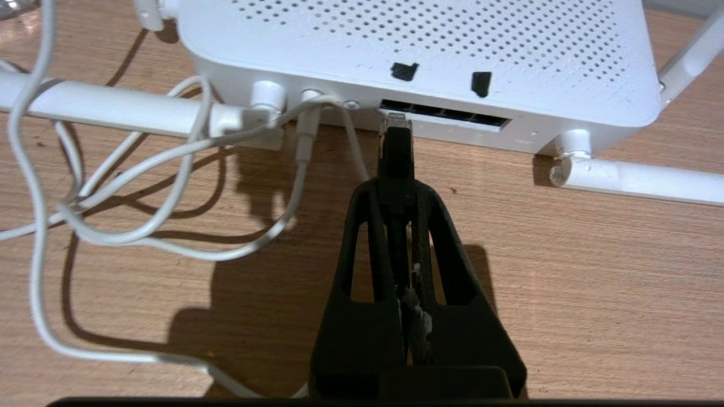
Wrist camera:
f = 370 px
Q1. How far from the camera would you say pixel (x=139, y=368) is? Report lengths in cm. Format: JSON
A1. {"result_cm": 13.0}

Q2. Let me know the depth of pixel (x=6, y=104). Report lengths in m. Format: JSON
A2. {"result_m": 0.128}

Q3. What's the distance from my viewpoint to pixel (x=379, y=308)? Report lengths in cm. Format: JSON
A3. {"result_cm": 8.2}

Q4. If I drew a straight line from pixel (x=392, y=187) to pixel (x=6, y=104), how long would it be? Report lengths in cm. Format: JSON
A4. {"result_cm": 13.9}

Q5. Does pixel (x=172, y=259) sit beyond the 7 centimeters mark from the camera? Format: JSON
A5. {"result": true}

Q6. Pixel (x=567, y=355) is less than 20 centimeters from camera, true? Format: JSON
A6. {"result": true}

